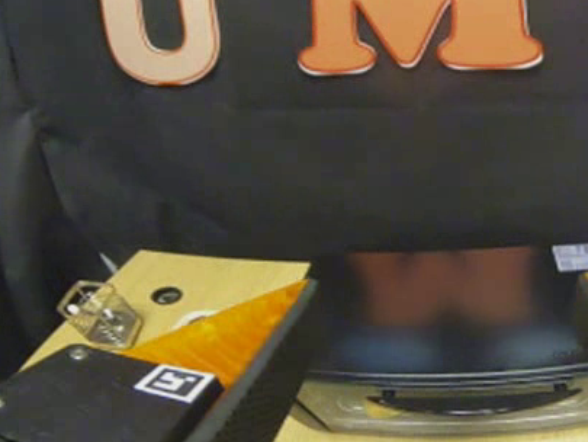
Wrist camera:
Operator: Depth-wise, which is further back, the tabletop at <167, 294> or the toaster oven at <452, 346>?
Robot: tabletop
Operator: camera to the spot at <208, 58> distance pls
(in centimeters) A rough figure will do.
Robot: 85
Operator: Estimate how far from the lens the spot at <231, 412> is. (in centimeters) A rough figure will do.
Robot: 10
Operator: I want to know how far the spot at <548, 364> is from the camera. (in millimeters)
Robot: 349
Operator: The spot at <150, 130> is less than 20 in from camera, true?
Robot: Nope.
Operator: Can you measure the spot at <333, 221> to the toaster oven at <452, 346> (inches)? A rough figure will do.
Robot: 23
